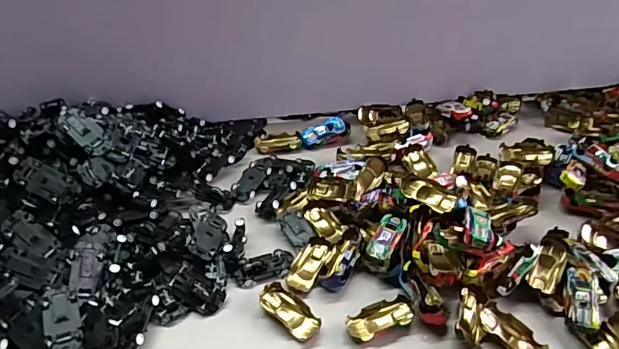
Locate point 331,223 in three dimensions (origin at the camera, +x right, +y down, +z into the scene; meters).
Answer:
(0.025, 0.056, 0.531)

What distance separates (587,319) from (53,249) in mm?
507

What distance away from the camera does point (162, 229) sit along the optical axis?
0.493 metres

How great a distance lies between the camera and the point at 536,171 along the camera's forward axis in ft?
1.828

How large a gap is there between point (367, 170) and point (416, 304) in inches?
6.99

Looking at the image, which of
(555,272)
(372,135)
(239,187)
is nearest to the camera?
(555,272)

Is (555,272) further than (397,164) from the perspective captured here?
No

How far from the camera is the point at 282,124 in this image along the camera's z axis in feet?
2.288

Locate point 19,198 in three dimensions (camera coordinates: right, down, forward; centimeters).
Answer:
(-29.7, 2.5, 47.7)

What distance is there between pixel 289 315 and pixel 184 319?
0.100 m

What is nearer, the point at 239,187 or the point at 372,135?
the point at 239,187

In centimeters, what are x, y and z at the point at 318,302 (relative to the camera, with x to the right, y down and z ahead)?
(0.9, 12.6, 45.8)

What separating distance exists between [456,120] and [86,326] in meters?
0.515

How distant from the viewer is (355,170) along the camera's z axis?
22.30 inches

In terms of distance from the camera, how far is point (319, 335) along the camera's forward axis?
1.417 feet

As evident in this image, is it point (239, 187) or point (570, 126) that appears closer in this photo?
point (239, 187)

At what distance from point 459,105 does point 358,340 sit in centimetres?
38.3

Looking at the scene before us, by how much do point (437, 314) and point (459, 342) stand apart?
0.103ft

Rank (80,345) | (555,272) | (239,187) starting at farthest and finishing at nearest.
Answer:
1. (239,187)
2. (555,272)
3. (80,345)

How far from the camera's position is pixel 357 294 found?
1.524 feet

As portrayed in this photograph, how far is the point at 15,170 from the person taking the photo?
471mm

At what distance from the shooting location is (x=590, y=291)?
0.432 meters

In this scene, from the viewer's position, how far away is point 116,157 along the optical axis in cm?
52.2
